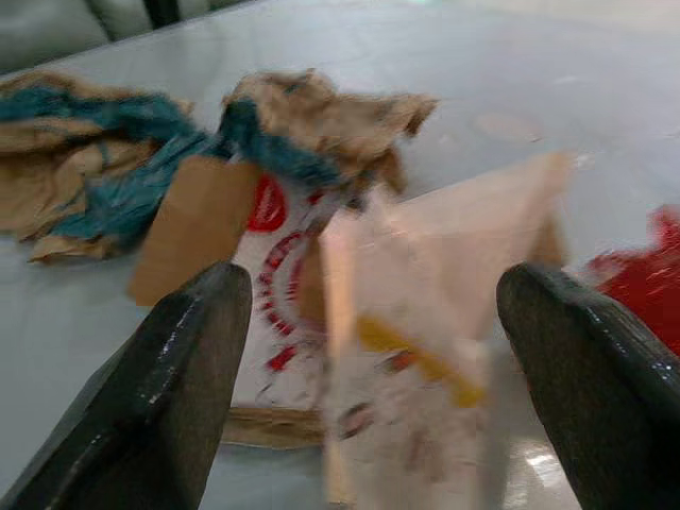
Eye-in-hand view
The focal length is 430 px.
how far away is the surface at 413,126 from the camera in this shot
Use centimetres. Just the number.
20.3

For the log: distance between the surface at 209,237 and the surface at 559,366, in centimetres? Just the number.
13.5

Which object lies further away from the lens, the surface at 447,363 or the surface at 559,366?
surface at 447,363

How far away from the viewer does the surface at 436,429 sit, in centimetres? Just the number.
10.7

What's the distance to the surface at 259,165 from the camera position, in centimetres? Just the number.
19.8

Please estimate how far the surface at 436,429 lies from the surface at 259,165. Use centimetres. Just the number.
13.7

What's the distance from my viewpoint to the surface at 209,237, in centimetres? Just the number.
17.4

